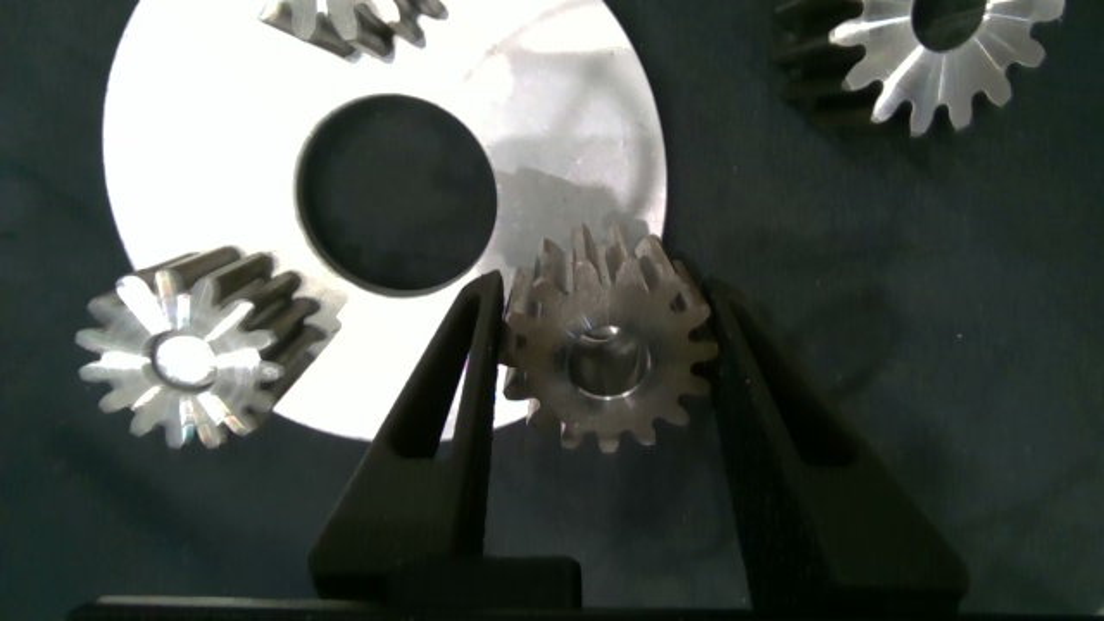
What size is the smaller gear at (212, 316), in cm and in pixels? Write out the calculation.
True size ≈ 4.4 cm
Endpoints: (134, 411), (265, 255)
Size in the image = sqrt((265 - 134)^2 + (411 - 255)^2) = 204 px
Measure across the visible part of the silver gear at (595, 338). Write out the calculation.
True size ≈ 3.5 cm
Endpoints: (508, 338), (692, 338)
Size in the image = 692 - 508 = 184 px
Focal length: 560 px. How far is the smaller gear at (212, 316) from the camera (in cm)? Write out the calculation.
Depth = focal length * true size / size in the image = 560 * 4.4 / 204 = 12.1 cm
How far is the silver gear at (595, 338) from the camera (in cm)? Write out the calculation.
Depth = focal length * true size / size in the image = 560 * 3.5 / 184 = 10.7 cm
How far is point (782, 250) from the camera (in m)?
0.162
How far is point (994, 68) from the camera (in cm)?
12.0
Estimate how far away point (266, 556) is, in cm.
18.2
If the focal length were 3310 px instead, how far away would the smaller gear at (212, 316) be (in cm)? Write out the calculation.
Depth = focal length * true size / size in the image = 3310 * 4.4 / 204 = 71.4 cm
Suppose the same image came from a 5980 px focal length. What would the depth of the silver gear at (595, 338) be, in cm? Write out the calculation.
Depth = focal length * true size / size in the image = 5980 * 3.5 / 184 = 113.8 cm
